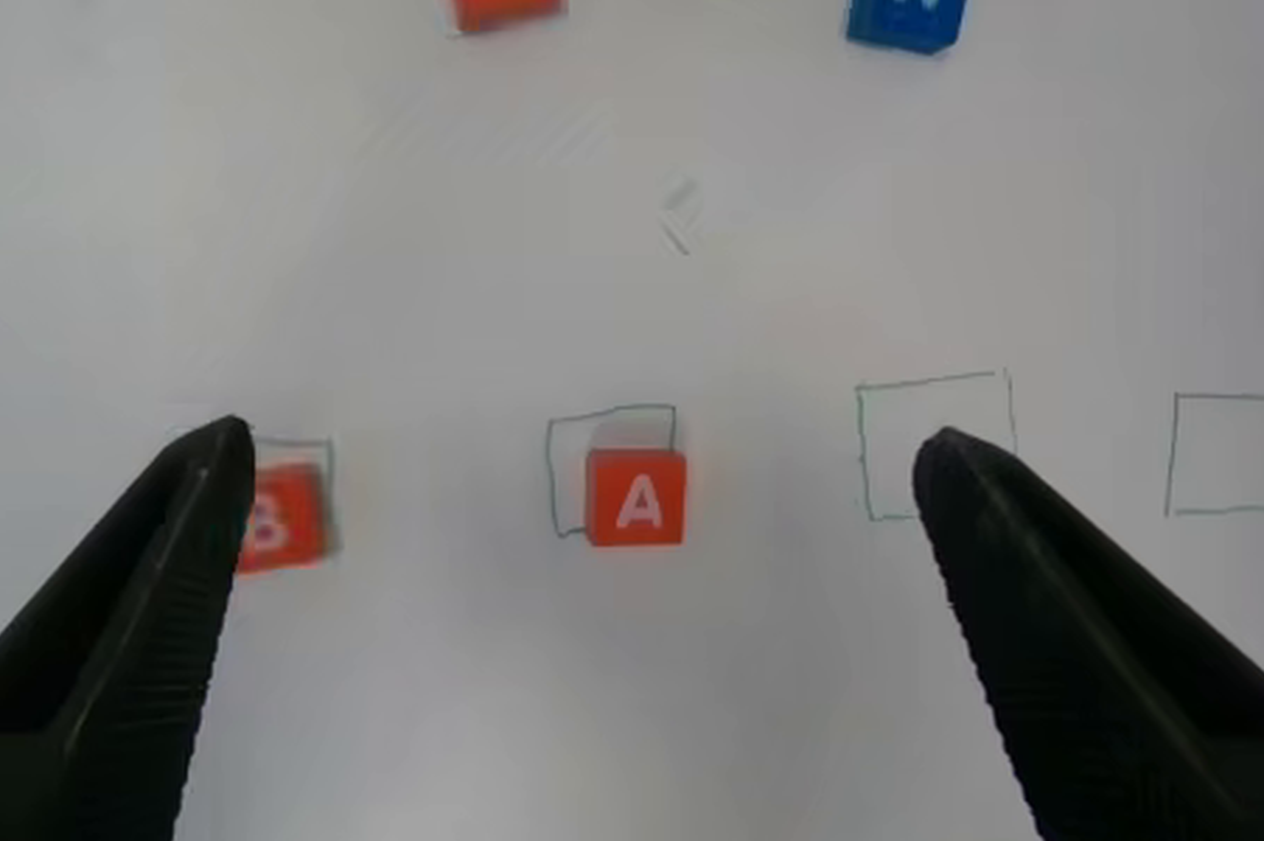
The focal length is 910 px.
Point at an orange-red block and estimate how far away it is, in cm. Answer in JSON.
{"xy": [290, 528], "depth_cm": 27.6}
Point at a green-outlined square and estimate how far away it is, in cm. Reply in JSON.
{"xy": [912, 407], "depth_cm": 30.7}
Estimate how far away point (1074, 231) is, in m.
0.303
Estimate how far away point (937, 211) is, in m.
0.295
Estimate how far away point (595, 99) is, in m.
0.274
